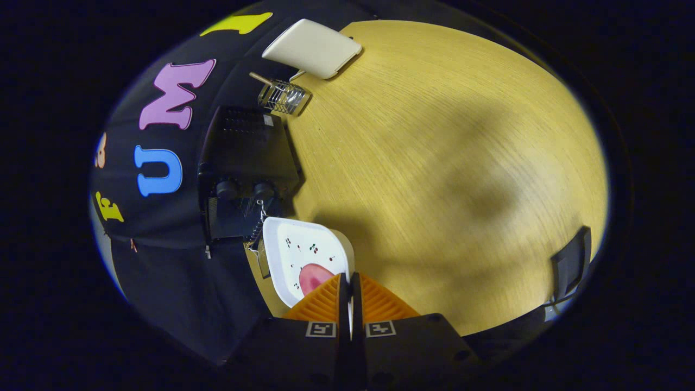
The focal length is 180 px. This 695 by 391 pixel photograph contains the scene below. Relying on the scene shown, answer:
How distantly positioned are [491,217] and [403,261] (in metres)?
0.119

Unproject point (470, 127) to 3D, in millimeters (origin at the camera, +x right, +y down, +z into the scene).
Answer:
(121, -89, 137)

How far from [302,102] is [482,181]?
0.385m

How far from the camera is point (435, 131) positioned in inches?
6.49

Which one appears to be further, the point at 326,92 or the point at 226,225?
the point at 226,225

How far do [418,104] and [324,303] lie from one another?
0.244m

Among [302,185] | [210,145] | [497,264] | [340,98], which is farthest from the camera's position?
[302,185]

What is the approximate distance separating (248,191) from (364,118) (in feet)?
0.768

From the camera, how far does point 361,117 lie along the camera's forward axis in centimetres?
23.3

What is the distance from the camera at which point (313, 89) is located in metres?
0.323

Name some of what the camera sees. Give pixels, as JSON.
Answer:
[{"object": "wire rack", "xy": [256, 233]}, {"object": "plate", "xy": [296, 250]}]

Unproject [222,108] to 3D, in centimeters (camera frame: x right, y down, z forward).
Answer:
(-29.1, -24.3, 26.1)

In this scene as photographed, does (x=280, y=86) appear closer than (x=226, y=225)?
Yes

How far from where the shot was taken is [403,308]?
83mm

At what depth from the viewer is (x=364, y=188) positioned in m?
0.236

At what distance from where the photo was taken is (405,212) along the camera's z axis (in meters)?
0.197

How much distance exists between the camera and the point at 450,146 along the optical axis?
0.156 meters

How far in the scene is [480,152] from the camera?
134 mm
